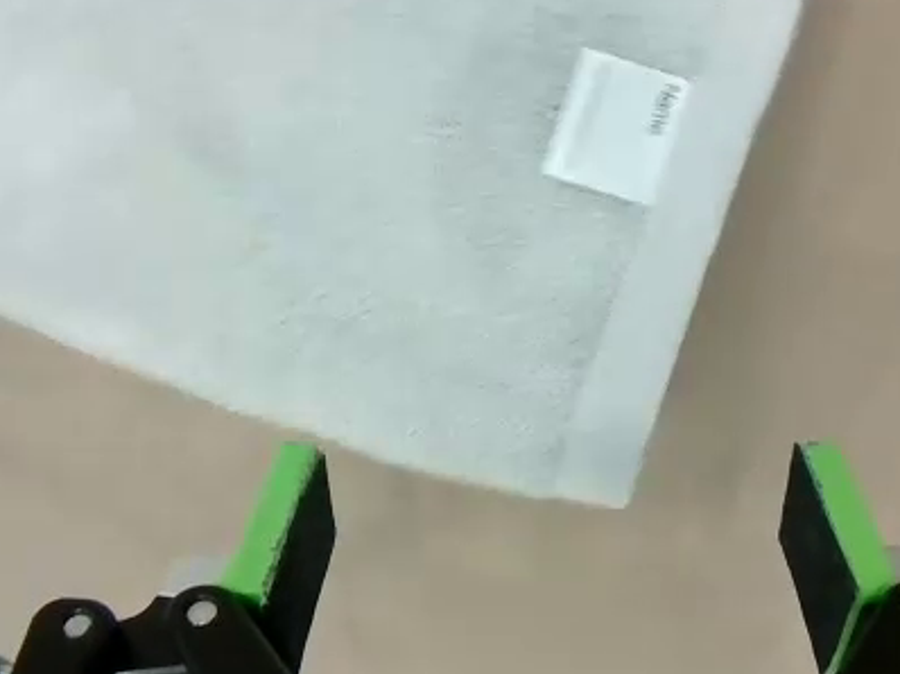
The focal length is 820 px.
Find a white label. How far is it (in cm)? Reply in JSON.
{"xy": [611, 125], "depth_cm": 19.4}
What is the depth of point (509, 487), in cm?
23.3
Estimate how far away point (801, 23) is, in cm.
18.2
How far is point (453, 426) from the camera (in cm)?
22.7
